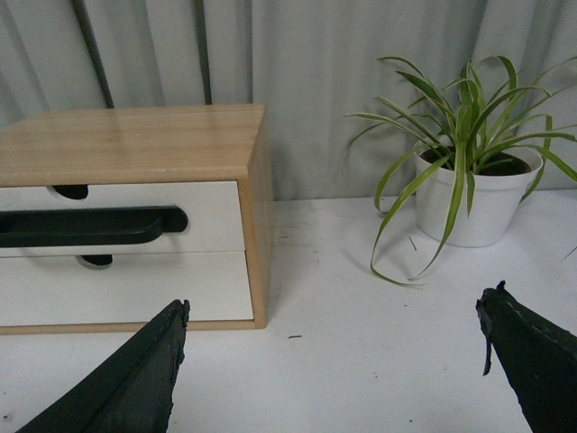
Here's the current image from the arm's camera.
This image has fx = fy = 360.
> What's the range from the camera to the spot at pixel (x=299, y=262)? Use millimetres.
556 millimetres
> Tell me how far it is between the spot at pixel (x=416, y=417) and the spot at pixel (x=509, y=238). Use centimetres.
38.0 centimetres
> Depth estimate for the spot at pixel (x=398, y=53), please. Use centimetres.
56.9 centimetres
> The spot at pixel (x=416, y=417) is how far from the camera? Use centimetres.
34.0 centimetres
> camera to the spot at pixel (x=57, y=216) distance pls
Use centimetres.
34.5 centimetres
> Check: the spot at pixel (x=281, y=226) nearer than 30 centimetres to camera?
no
